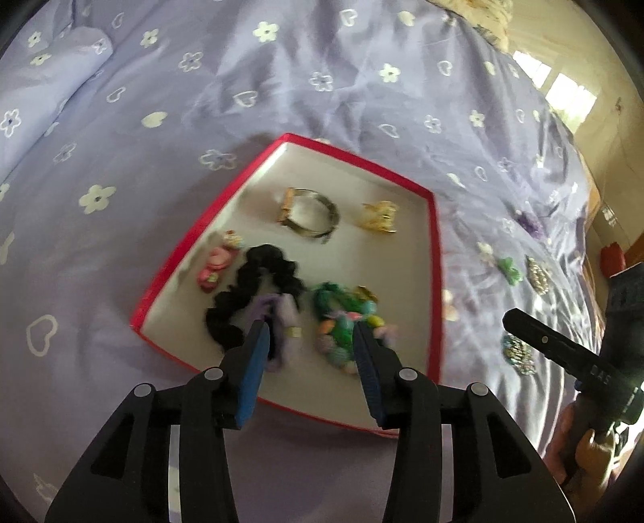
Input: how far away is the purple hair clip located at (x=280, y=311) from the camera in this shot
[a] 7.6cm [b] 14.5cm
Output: [b]
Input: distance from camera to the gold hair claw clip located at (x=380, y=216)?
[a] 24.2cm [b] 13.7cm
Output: [a]
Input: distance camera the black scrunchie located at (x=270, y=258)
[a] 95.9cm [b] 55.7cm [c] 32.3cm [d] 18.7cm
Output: [d]
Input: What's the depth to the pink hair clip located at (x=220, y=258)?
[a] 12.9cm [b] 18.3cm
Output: [b]
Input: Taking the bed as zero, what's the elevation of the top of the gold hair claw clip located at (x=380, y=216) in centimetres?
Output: 2.0cm
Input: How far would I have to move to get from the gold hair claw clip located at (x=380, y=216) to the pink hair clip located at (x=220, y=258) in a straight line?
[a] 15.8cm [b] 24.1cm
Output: [a]
